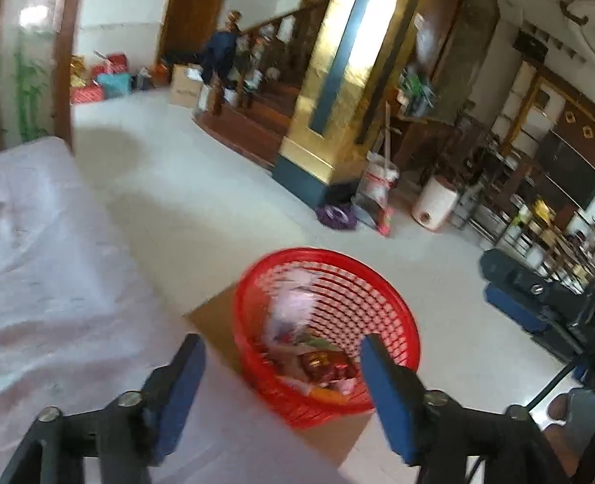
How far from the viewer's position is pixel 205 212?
5.525 feet

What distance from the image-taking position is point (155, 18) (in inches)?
120.09

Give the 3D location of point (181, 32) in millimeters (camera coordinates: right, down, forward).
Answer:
(-1729, -3268, 3531)

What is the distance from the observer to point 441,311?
1639mm

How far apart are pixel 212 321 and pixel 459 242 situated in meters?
2.613

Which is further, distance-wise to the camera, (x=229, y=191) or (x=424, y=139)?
(x=424, y=139)

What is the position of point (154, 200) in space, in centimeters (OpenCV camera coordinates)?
(-84.8, -25.6, 163.8)

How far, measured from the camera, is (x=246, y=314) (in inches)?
11.22

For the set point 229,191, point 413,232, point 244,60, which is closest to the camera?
point 229,191

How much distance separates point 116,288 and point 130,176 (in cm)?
183.2

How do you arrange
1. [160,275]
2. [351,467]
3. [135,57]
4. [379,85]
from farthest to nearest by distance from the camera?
[135,57] → [379,85] → [160,275] → [351,467]

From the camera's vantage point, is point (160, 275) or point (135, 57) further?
point (135, 57)

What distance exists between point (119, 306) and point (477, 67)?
490.7cm

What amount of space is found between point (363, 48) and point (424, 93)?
82.3 cm

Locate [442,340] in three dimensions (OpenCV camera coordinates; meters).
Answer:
(0.817, 0.531, 1.461)

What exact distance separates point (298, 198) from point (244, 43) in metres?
1.765

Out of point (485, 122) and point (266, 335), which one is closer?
point (266, 335)

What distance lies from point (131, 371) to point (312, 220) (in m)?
1.755

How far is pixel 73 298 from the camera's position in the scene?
0.242 metres

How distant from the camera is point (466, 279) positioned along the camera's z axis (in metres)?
2.017

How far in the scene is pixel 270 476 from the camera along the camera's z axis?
0.175m

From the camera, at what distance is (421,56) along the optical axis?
2204mm

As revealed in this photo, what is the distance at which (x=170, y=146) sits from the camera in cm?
222.7
